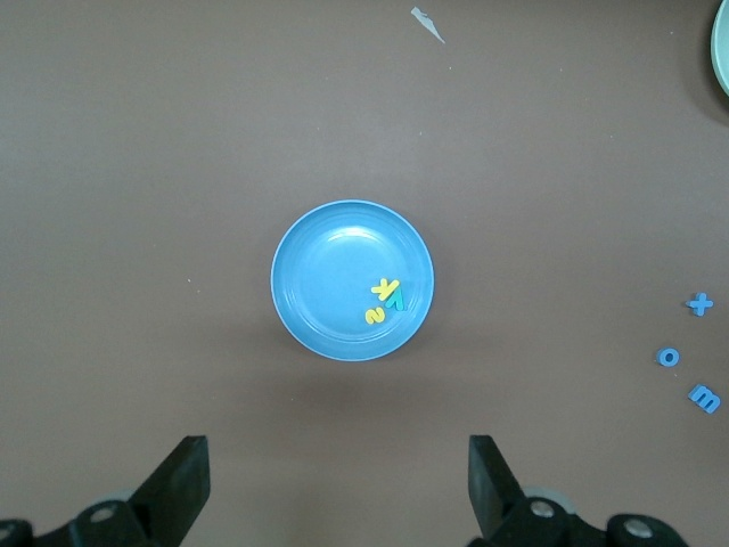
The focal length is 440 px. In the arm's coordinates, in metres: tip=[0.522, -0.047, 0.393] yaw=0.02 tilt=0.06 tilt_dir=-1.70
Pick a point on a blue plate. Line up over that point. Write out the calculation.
Blue plate: at (353, 279)
Going straight down, the gripper lands at: (362, 283)
Error right in the image ≈ -0.011 m
Error up in the image ≈ 0.005 m
Image right, in the arm's axes = (cos(yaw), sin(yaw)) = (cos(0.02), sin(0.02)) = (1.000, 0.020)
Image up, in the arm's axes = (-sin(yaw), cos(yaw)) = (-0.020, 1.000)
Move = error right × image right + error up × image up = -0.011 × (1.000, 0.020) + 0.005 × (-0.020, 1.000) = (-0.011, 0.005) m
Goal = tip + move = (0.522, -0.047) + (-0.011, 0.005) = (0.511, -0.042) m
Distance to move = √((-0.011)² + 0.005²) = 0.012 m
Already lined up (within 0.02 m)? 0.012 < 0.02, so yes
